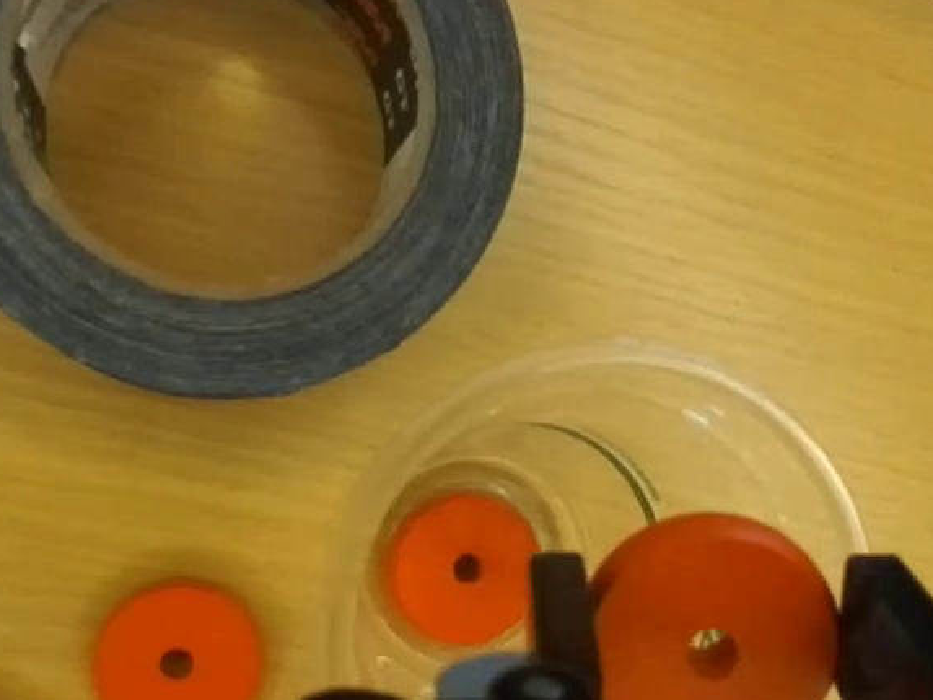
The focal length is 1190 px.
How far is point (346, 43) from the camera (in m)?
0.281
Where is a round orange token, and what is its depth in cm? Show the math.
Position in the image: (176, 650)
Opposite edges: (93, 661), (262, 661)
Size in pixels = 262 − 93 = 169 px
Physical size ≈ 3.7 cm
Depth = focal length × physical size / size in pixels = 1190 × 3.7 / 169 = 26.1 cm
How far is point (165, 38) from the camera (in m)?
0.274
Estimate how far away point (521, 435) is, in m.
0.296
